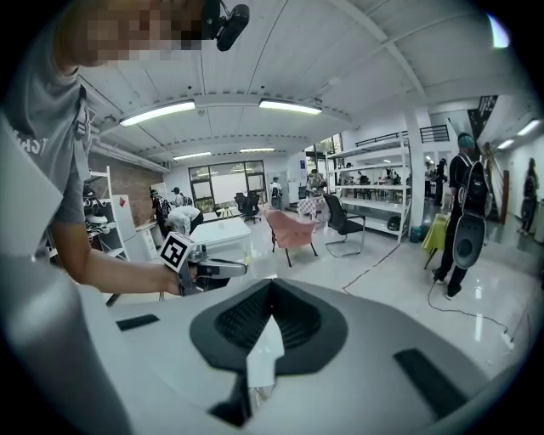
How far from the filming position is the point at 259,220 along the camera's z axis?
4.523 metres

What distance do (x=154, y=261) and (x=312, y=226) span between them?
3.201m

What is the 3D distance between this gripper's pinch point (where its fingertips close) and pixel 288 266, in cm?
177.8

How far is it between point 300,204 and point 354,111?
8.543 ft

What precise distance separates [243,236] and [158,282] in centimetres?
84.0

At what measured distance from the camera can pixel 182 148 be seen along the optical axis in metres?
2.951

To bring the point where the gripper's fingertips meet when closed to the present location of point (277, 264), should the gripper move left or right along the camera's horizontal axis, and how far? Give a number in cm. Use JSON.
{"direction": "right", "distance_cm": 9.3}

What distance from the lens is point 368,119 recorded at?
6.780ft

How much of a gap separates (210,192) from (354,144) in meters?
8.233

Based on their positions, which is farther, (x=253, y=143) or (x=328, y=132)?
(x=253, y=143)

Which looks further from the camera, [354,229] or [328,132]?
[328,132]

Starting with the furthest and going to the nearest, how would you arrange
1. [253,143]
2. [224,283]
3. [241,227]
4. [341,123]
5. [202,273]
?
1. [253,143]
2. [341,123]
3. [241,227]
4. [224,283]
5. [202,273]

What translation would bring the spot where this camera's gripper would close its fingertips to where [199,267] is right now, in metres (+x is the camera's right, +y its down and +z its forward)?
(-0.143, 0.049, 0.132)

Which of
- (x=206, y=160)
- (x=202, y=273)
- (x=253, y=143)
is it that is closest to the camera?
(x=202, y=273)

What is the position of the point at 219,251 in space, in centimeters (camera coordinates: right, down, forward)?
(-49.0, 30.9, 114.8)

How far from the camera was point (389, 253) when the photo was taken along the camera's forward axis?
1511 millimetres

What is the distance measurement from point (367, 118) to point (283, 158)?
335.4 centimetres

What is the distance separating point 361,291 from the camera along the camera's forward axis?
108.0 cm

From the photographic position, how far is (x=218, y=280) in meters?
0.272

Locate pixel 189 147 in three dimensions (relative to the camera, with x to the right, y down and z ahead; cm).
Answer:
(-231.2, -201.3, 302.2)

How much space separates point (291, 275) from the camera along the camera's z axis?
61.27 inches

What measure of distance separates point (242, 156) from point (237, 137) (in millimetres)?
1259

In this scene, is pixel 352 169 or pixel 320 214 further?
pixel 320 214

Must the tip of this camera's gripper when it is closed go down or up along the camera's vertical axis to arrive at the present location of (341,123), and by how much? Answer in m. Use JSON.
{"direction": "up", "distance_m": 2.507}

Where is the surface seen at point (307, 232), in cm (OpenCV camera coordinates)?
(49.5, 19.6, 174.9)

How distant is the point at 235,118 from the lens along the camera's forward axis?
234.4 cm

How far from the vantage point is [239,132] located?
3119 mm
